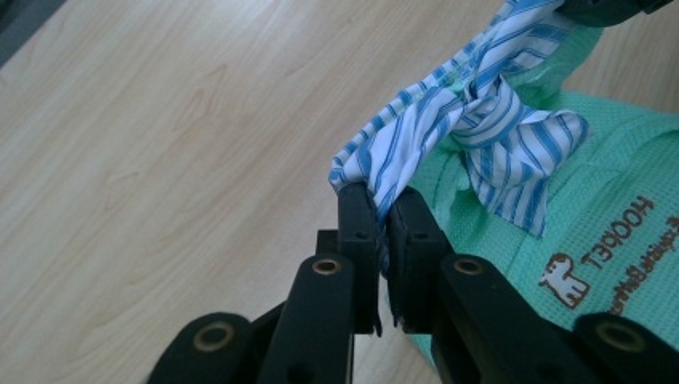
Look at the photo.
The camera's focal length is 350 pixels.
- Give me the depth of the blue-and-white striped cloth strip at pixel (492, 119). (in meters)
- 0.096 m
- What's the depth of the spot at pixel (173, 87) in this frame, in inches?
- 10.1 in
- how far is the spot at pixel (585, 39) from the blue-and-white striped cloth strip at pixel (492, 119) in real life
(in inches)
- 1.6 in
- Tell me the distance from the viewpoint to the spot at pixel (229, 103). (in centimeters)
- 24.2 cm
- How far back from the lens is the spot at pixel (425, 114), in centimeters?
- 9.0 cm
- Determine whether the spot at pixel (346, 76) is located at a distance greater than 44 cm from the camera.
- no
